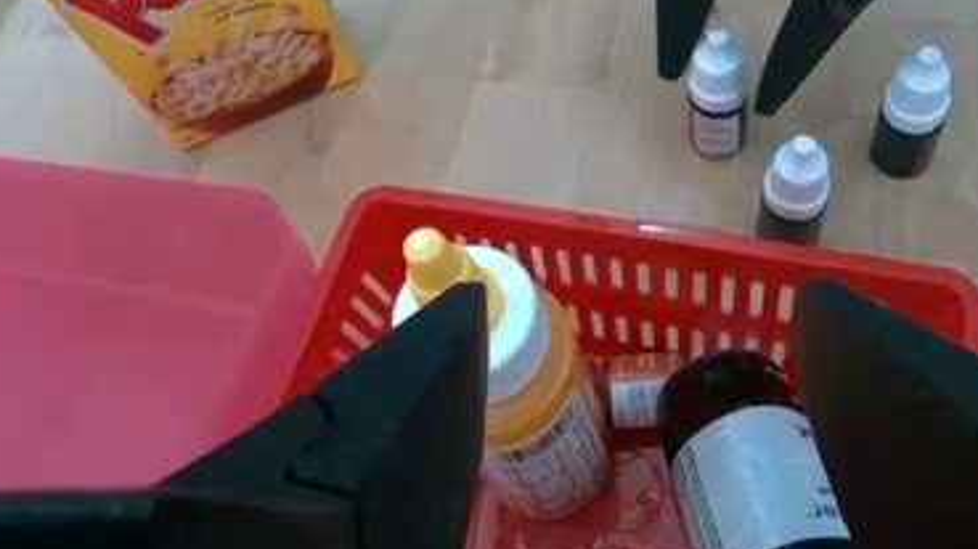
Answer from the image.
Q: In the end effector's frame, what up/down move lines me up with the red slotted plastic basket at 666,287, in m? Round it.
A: 0.05 m down
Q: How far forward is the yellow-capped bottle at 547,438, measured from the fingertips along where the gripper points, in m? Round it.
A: 0.05 m
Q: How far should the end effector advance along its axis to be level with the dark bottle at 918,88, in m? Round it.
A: 0.13 m
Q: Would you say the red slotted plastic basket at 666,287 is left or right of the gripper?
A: right
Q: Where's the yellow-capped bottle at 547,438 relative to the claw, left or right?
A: left
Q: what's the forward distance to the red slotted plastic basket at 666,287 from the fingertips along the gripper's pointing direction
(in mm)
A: 95 mm
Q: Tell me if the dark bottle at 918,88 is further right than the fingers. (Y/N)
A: Y
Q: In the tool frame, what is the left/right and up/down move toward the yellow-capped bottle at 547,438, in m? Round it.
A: 0.01 m left, 0.06 m down
